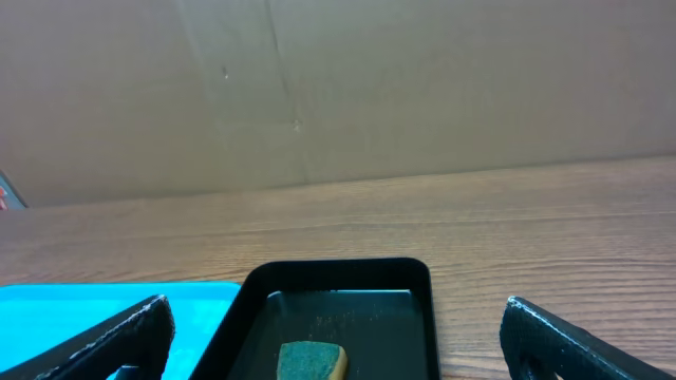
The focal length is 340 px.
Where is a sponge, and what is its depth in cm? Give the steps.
Position in the image: (313, 360)
Edge pixels: (279, 360), (346, 360)
Apparent span = 346 - 279 = 67 px
Physical span ≈ 5.4 cm
Distance from the camera = focal length · physical span / apparent span = 340 · 5.4 / 67 = 27.4 cm
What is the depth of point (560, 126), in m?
0.548
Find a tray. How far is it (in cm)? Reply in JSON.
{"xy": [353, 304], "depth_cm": 35.0}
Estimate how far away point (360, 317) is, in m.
0.332
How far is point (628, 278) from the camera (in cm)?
32.6
